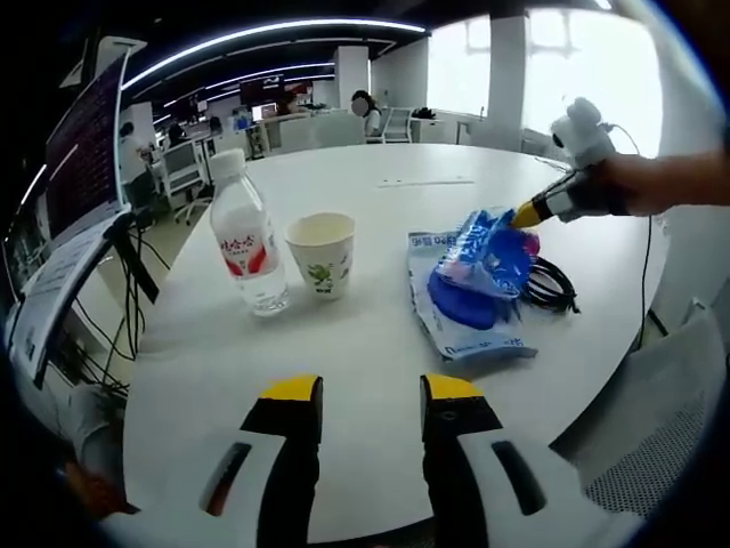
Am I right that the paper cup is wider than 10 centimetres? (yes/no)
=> no
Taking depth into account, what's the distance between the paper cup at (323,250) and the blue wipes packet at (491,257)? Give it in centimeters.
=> 18.4 centimetres
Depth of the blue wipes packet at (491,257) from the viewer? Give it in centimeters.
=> 25.1 centimetres
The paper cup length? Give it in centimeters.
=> 9.3 centimetres
